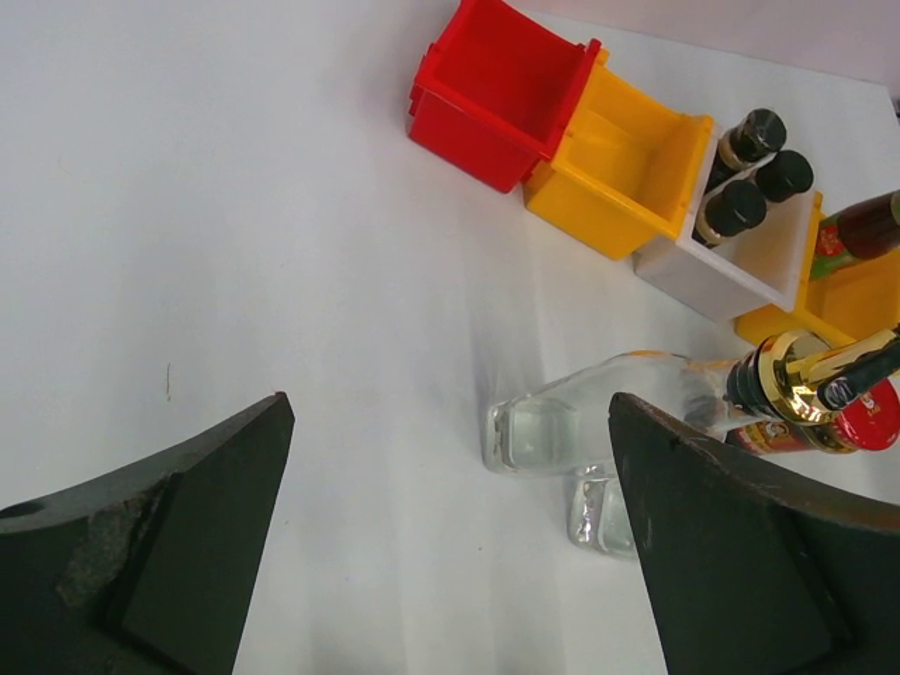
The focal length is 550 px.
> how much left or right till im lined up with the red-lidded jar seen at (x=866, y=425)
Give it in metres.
Around 0.282 metres to the right.
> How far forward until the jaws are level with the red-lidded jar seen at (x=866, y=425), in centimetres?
10.9 centimetres in the pointing direction.
